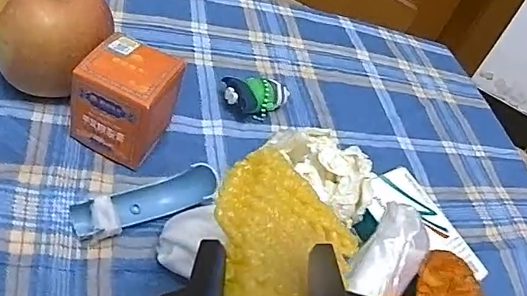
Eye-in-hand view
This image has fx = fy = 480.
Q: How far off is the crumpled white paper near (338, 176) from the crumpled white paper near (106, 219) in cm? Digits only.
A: 11.3
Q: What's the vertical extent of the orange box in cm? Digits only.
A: 4.9
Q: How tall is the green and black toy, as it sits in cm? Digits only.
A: 1.8
